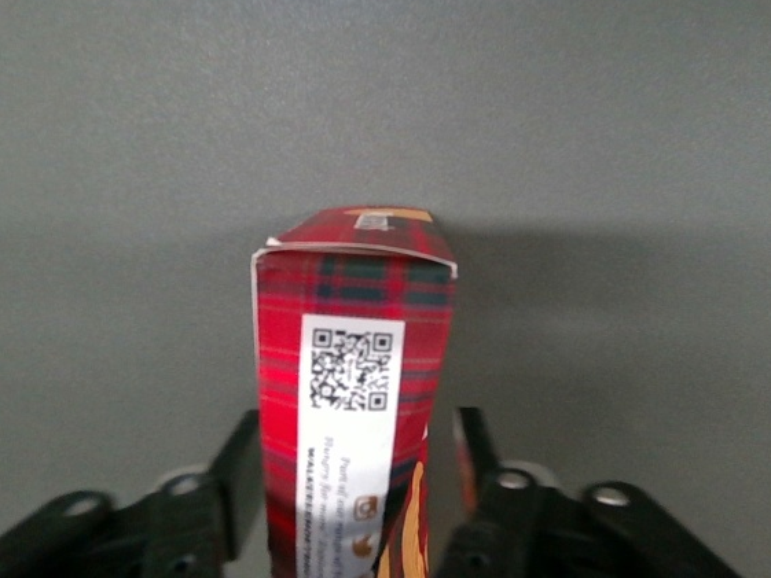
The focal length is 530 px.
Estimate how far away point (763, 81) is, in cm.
19.4
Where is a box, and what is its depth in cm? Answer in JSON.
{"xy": [356, 286], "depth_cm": 10.5}
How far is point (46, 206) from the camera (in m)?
0.200
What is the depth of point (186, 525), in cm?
9.6
